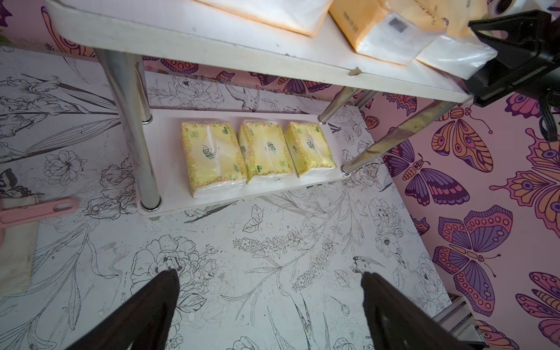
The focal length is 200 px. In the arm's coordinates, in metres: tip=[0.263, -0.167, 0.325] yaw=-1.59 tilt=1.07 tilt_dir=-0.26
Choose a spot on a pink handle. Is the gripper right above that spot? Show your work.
Pink handle: at (39, 209)
Spot straight below the gripper: (198, 295)
Error right in the image ≈ -0.251 m
Error up in the image ≈ 0.102 m
Image right, in the arm's axes = (cos(yaw), sin(yaw)) = (cos(-1.59), sin(-1.59)) = (-0.019, -1.000)
Image up, in the arm's axes = (-sin(yaw), cos(yaw)) = (1.000, -0.019)
Move = error right × image right + error up × image up = -0.251 × (-0.019, -1.000) + 0.102 × (1.000, -0.019) = (0.107, 0.249) m
Goal = tip + move = (0.263, -0.167) + (0.107, 0.249) = (0.370, 0.082) m
Length of the move = √(0.107² + 0.249²) = 0.271 m
Lined up (within 0.02 m)? 0.271 ≥ 0.02, so no
